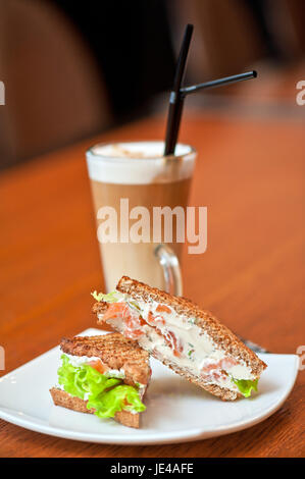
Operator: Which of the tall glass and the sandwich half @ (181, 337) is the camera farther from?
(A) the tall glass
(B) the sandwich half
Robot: A
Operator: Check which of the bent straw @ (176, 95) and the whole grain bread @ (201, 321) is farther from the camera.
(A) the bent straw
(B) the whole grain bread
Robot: A
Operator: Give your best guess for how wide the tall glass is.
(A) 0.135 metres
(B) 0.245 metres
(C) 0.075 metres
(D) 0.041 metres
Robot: C
